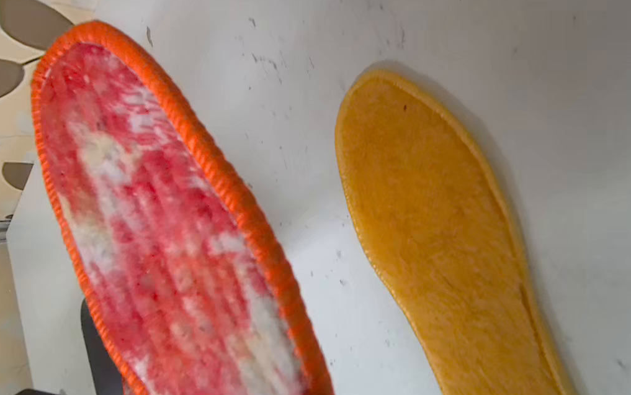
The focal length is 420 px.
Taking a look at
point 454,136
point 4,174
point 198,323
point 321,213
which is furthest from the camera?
point 4,174

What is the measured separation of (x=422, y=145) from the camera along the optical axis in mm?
199

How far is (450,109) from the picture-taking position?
0.640ft

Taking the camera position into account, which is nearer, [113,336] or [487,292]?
[113,336]

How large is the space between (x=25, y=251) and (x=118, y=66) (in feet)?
2.377

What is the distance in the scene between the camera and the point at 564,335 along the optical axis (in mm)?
170

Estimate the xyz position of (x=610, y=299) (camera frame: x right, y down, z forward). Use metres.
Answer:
(0.112, 0.036, 0.158)

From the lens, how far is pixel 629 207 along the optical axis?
0.498ft

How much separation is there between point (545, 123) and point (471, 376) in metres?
0.108

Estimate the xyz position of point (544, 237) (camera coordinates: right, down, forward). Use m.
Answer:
(0.095, 0.015, 0.172)

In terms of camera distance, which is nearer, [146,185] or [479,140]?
[146,185]

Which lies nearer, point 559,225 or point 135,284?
point 135,284

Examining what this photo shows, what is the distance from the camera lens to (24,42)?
50.3cm

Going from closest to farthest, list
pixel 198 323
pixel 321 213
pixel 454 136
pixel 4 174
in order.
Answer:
pixel 198 323 < pixel 454 136 < pixel 321 213 < pixel 4 174

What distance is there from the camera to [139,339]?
0.138 m

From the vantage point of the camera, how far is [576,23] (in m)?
0.159

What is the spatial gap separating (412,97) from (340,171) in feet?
0.180

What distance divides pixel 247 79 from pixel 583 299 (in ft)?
0.742

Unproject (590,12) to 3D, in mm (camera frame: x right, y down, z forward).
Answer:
(103, -65, 156)

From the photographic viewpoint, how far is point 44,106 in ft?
0.438

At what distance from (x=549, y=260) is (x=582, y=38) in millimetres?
82

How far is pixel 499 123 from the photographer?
181 mm

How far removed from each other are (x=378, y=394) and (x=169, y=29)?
30.7 centimetres
